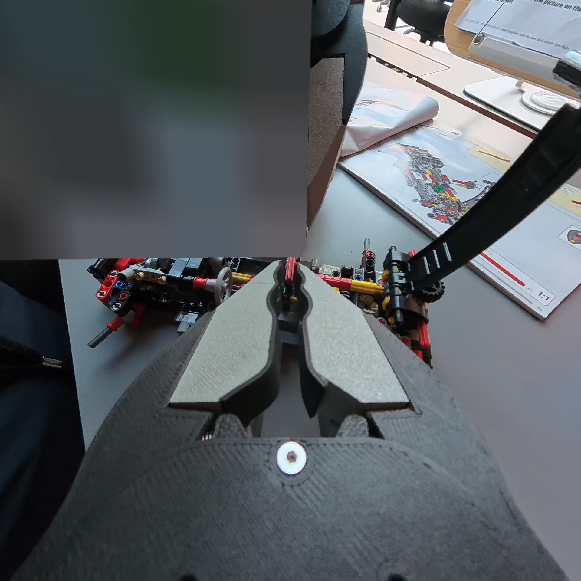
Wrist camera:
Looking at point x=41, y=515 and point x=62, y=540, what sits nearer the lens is point x=62, y=540.
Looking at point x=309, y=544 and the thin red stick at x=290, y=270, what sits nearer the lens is point x=309, y=544.
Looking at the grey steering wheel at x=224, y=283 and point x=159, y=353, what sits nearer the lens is the grey steering wheel at x=224, y=283.
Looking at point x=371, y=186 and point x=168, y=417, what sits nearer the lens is point x=168, y=417.
